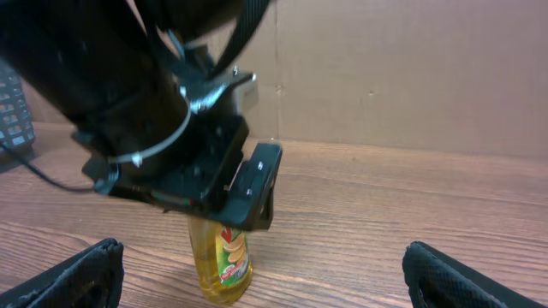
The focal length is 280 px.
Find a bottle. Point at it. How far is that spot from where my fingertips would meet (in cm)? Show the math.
Where the fingertips would meet: pixel (270, 254), depth ≈ 9.5 cm
Bottle: pixel (217, 240), depth ≈ 24.4 cm
Ahead = object depth - fingertip depth = 24.4 - 9.5 = 14.9 cm
Right of the fingertips ≈ -4.7 cm
Down from the fingertips ≈ 4.3 cm
Straight-line distance = √(ahead² + right² + down²) = √(14.9² + (-4.7)² + 4.3²) = 16.2 cm
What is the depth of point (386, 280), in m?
0.297
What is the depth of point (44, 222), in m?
0.400
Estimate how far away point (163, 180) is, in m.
0.164
